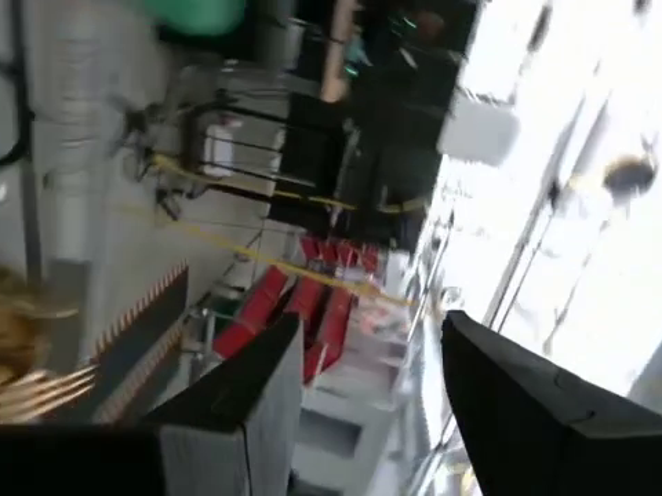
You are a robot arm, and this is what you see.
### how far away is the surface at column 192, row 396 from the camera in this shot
0.06m

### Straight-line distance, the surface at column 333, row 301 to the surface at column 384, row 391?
0.81m

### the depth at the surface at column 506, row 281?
3.50m

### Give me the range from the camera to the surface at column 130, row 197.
2.11m

